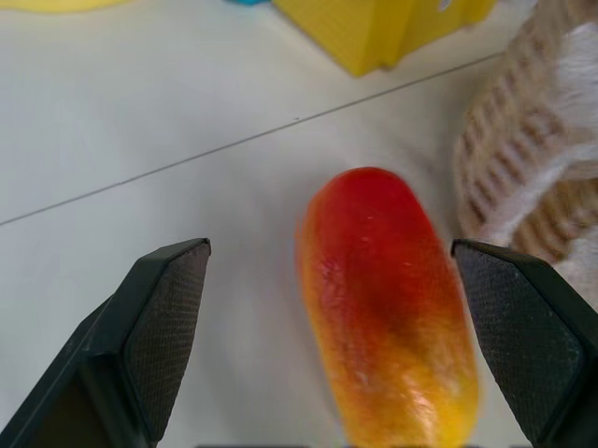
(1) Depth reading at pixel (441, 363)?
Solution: 11.0 centimeters
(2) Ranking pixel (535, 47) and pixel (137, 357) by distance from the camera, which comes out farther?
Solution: pixel (535, 47)
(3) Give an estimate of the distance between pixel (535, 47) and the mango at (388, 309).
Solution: 10.6 centimeters
